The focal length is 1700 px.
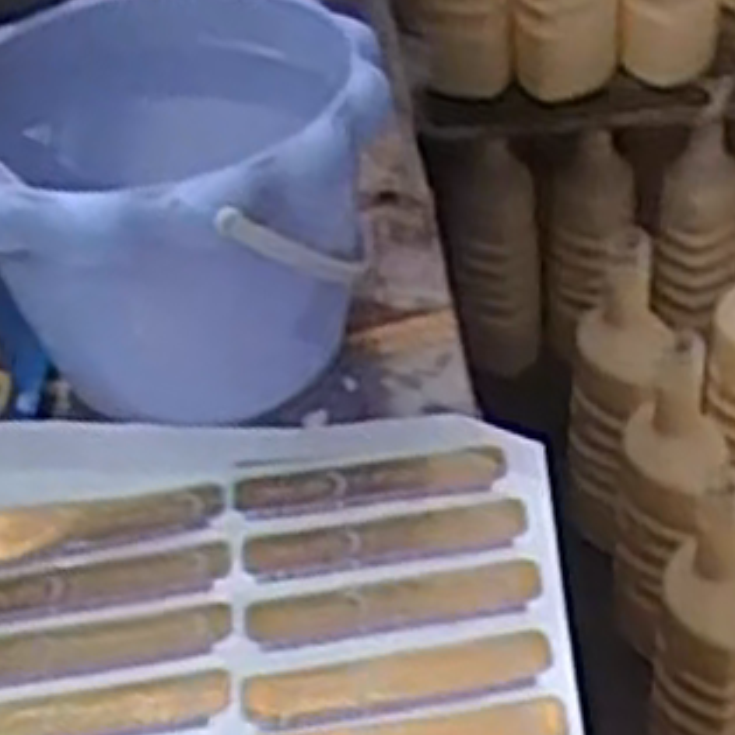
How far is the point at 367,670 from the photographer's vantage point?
514 millimetres

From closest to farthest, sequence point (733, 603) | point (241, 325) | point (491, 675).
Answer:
point (491, 675) < point (241, 325) < point (733, 603)

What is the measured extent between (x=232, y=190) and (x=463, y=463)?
12.8 centimetres

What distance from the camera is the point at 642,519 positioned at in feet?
3.771

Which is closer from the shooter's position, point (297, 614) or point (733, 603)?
point (297, 614)

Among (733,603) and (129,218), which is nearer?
(129,218)

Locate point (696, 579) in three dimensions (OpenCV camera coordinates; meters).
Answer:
(0.206, 0.133, 1.048)

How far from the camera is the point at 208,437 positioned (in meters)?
0.609

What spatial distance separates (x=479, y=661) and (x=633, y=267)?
748 mm

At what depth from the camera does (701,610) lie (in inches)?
40.53

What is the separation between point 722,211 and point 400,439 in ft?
2.916

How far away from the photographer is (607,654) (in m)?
1.192

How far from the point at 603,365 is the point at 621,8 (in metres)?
0.287

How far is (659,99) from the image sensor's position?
1.383 meters

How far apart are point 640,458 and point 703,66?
1.399ft

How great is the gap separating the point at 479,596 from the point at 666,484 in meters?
0.619

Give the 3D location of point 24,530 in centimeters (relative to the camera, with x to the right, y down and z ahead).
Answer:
(-11.5, 5.5, 57.6)

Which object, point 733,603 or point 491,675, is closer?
point 491,675

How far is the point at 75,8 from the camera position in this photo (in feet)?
2.118

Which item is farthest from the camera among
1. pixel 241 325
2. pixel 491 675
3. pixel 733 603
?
pixel 733 603

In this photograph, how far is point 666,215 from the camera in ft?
4.740

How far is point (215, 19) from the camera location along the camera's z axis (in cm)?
63.5

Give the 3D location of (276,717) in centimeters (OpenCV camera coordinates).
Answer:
(-2.7, 10.5, 50.4)
